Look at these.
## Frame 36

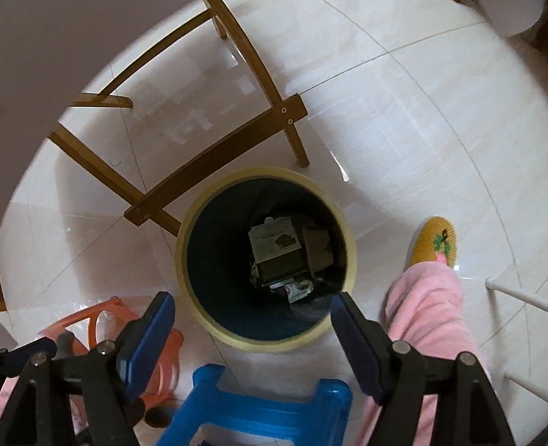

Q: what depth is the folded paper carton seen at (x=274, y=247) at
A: 41.7 cm
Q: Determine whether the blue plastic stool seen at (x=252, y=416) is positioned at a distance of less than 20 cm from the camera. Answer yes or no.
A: No
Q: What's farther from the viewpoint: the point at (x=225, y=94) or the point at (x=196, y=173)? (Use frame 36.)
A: The point at (x=225, y=94)
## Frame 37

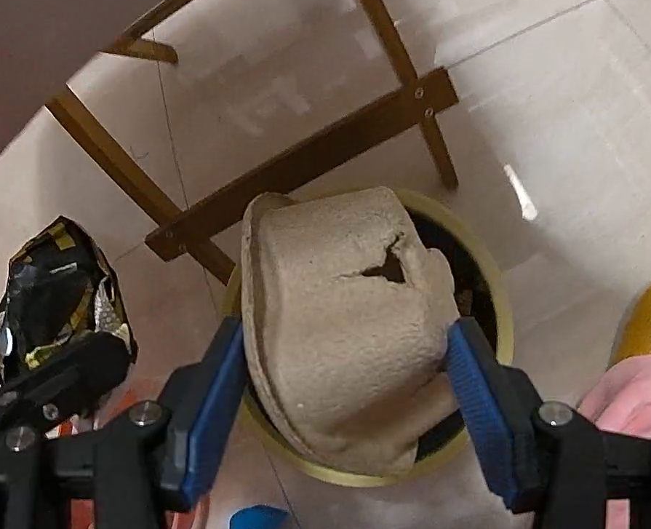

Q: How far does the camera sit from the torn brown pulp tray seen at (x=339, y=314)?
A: 12.4 cm
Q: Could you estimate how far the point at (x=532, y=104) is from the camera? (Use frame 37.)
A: 52.9 cm
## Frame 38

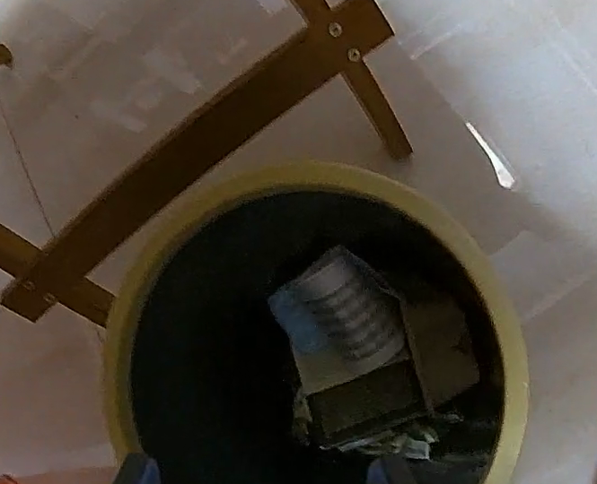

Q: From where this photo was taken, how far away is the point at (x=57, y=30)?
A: 70.1 cm
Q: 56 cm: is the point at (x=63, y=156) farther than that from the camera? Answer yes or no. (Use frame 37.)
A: Yes
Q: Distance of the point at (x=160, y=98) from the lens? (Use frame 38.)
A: 62.5 cm
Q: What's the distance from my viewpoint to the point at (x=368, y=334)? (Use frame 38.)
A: 38.6 cm
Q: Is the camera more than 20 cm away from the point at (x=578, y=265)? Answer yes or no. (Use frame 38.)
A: Yes
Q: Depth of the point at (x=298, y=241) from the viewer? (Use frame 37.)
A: 13.9 cm
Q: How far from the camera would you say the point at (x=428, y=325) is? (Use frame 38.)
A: 36.6 cm
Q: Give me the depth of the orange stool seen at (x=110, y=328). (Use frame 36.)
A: 59.8 cm
